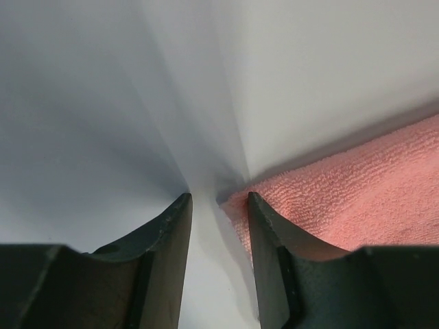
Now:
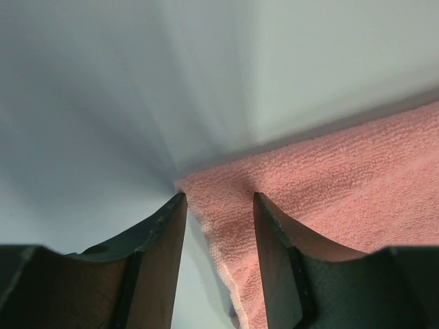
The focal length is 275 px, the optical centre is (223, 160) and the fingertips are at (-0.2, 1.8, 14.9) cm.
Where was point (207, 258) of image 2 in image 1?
[238, 264]
